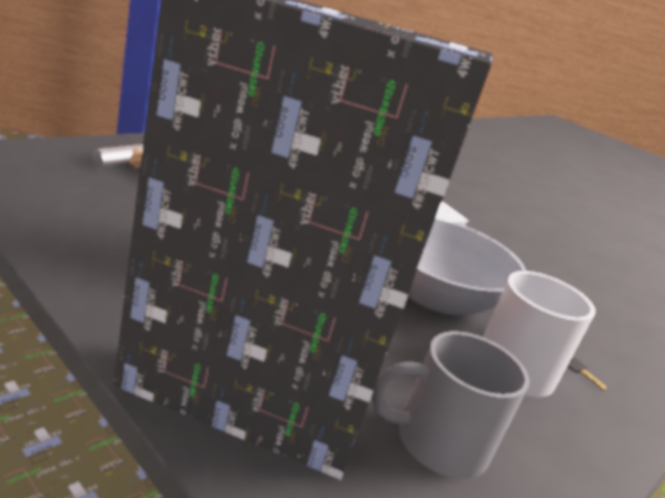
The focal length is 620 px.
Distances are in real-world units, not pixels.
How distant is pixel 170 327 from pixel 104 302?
161mm

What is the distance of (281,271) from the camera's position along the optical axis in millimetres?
406

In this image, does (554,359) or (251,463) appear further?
(554,359)

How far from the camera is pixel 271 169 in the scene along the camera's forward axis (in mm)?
380

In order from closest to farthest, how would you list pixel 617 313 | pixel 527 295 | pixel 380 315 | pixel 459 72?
pixel 459 72 < pixel 380 315 < pixel 527 295 < pixel 617 313

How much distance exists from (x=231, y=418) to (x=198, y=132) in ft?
0.714

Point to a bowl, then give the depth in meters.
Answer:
(463, 266), 0.798 meters

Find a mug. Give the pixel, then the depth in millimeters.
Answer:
(538, 327), 591 millimeters

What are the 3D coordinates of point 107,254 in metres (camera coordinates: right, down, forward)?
(-0.241, 0.006, 0.650)

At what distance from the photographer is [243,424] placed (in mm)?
466

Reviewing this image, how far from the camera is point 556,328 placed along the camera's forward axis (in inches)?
23.10

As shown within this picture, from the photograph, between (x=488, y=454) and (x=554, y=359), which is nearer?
(x=488, y=454)

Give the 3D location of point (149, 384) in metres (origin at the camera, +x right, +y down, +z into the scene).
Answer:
(-0.142, 0.105, 0.474)

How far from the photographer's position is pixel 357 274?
0.394 meters

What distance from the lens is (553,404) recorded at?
0.621 meters

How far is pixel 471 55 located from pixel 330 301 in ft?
0.566

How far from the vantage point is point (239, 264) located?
0.412m

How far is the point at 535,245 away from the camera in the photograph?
990 mm

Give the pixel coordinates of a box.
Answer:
(283, 208)

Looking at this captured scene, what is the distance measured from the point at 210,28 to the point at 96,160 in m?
0.540
